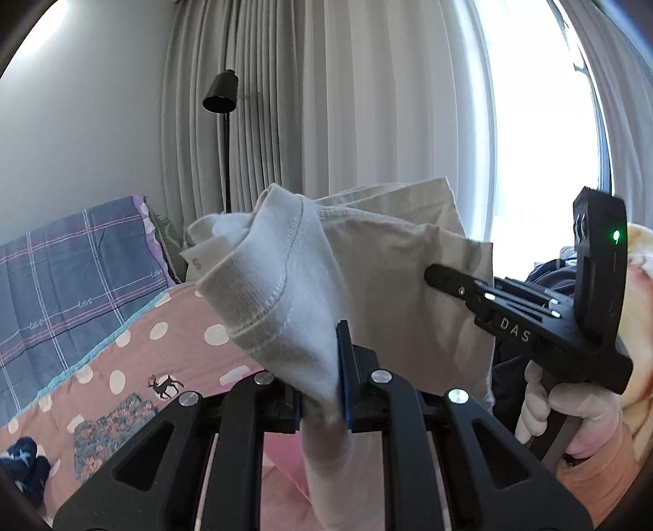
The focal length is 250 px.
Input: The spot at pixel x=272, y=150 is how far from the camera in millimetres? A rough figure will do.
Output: 869
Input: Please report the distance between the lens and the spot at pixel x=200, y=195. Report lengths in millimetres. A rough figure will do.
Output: 1118
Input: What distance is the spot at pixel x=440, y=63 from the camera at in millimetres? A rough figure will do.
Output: 554
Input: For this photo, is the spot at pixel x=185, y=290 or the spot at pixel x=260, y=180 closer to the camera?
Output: spot at pixel x=185, y=290
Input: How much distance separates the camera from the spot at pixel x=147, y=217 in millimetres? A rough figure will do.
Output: 943
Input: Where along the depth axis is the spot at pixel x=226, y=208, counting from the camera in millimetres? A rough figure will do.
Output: 1079
